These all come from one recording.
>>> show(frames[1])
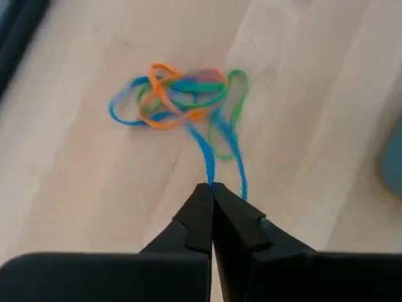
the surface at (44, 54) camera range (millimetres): 230
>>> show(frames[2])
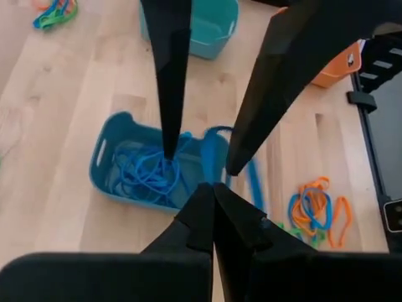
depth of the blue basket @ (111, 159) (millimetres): 336
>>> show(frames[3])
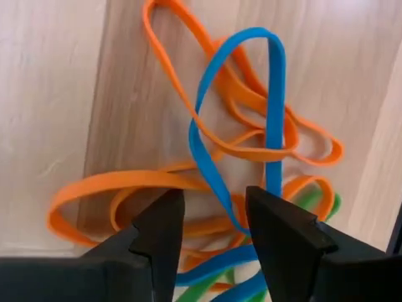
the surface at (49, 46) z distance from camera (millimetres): 78
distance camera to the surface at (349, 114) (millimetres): 134
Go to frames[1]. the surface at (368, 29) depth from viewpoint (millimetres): 243
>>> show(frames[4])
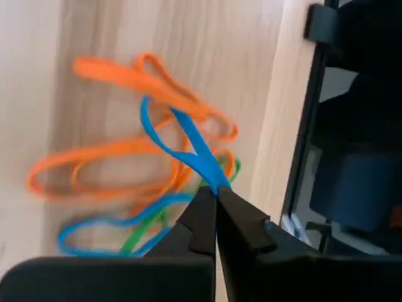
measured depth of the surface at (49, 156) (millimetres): 127
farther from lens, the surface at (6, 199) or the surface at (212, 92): surface at (212, 92)
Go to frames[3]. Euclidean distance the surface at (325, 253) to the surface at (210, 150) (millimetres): 54
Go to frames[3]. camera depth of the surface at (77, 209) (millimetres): 90
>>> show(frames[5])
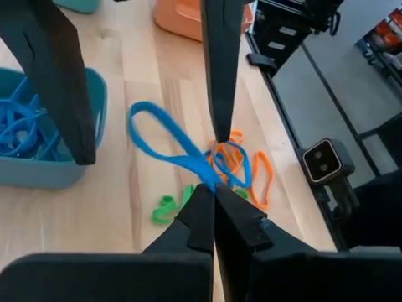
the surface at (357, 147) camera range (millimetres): 2142
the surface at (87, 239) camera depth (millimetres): 212
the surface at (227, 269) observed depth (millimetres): 80
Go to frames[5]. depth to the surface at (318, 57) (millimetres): 2798
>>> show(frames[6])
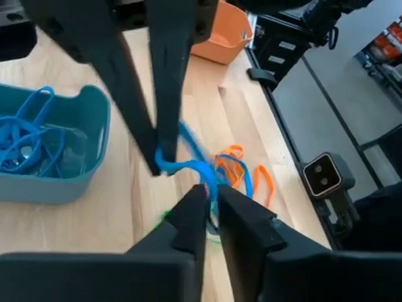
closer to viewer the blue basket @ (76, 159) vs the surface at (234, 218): surface at (234, 218)
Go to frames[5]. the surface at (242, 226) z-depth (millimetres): 70
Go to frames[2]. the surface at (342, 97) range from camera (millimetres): 505
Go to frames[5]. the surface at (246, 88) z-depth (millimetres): 420
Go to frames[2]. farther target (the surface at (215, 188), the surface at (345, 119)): surface at (345, 119)
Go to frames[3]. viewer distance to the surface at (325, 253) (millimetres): 59
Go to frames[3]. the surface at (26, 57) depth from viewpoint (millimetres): 77
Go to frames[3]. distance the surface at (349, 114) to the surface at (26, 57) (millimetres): 135
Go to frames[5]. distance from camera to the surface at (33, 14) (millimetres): 88
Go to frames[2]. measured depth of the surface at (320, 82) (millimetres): 488
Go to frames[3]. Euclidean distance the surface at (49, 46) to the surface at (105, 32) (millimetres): 17
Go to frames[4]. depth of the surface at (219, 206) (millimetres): 86
